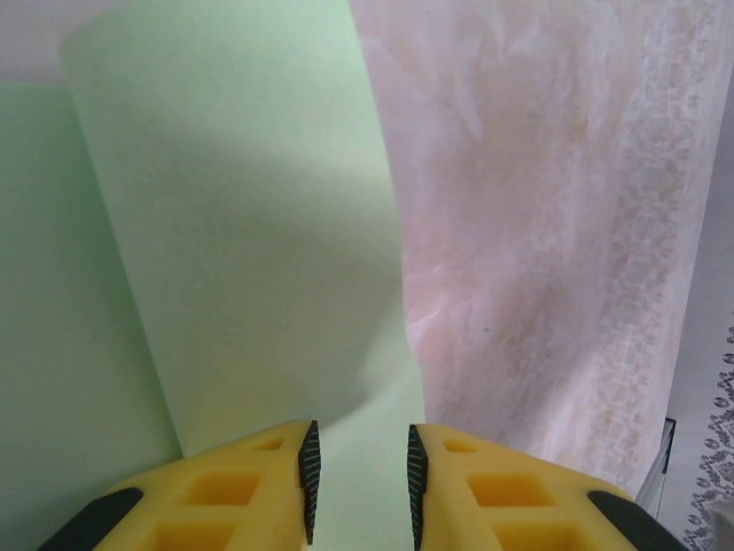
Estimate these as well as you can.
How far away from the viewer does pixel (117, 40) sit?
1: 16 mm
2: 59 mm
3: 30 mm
2
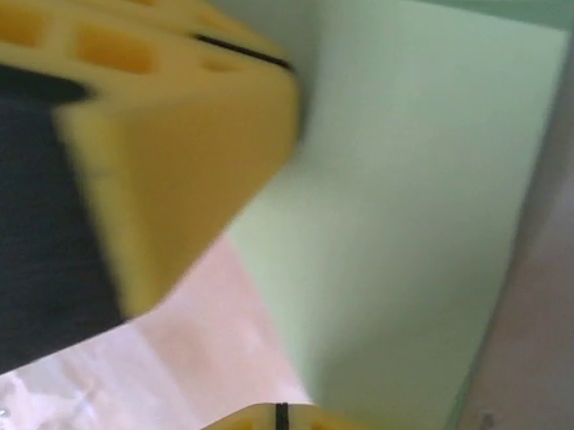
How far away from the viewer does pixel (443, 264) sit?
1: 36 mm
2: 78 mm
2
